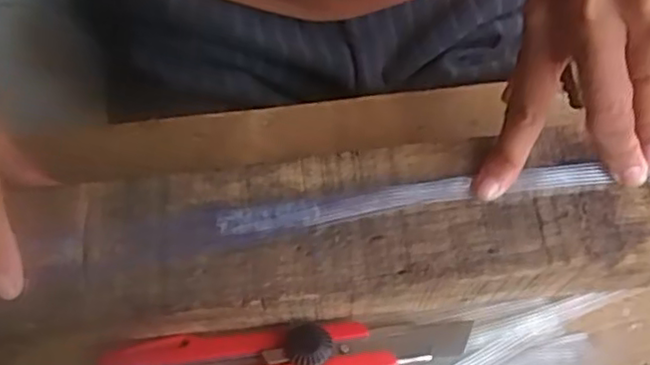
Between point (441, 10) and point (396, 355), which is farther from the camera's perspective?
point (441, 10)

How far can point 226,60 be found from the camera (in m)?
0.416

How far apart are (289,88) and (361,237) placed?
17.8 centimetres

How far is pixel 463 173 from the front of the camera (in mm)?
289

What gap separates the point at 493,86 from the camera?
14.17 inches

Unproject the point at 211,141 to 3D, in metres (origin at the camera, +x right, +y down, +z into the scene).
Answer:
(-0.062, -0.022, 0.348)

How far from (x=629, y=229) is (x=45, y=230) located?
25.2cm

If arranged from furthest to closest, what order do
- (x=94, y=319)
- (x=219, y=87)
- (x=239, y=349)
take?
(x=219, y=87), (x=239, y=349), (x=94, y=319)

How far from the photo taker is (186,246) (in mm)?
274

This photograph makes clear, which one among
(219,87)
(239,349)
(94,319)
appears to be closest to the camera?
(94,319)

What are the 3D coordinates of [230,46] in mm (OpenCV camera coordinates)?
(-59, -83, 404)

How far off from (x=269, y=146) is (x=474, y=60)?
162 millimetres

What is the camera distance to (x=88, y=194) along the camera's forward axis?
287 millimetres

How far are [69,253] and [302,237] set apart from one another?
0.103m

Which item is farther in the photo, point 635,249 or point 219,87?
point 219,87

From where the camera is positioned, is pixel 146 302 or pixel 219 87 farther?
pixel 219 87

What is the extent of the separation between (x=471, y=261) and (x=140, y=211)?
14.5 cm

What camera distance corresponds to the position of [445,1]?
436 millimetres

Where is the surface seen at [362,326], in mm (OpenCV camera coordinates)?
(17, 69, 299)

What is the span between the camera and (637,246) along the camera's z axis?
0.272 metres

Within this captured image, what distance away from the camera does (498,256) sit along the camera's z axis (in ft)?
0.893

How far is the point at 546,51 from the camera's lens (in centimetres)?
26.9

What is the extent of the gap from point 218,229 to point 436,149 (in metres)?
0.104
